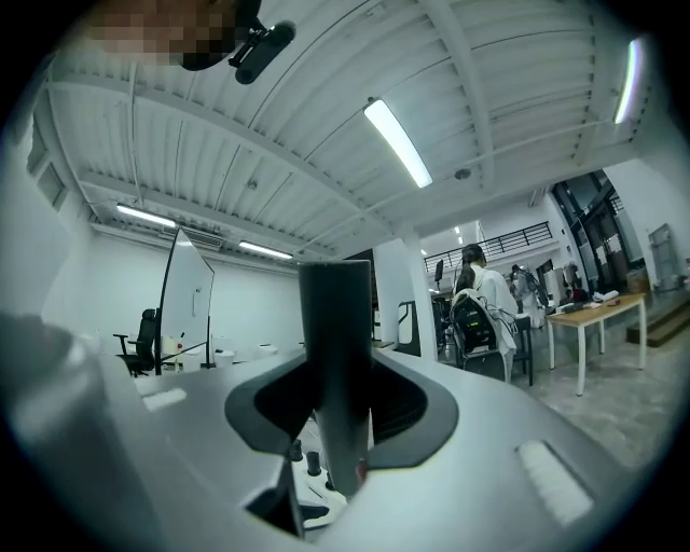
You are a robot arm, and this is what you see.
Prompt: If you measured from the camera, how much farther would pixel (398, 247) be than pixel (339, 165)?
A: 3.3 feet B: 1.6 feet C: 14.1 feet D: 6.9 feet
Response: D

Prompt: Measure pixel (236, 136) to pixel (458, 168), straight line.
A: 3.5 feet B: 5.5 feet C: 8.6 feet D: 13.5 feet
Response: C

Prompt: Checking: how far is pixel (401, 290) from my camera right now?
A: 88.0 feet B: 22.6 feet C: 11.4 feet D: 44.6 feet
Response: C

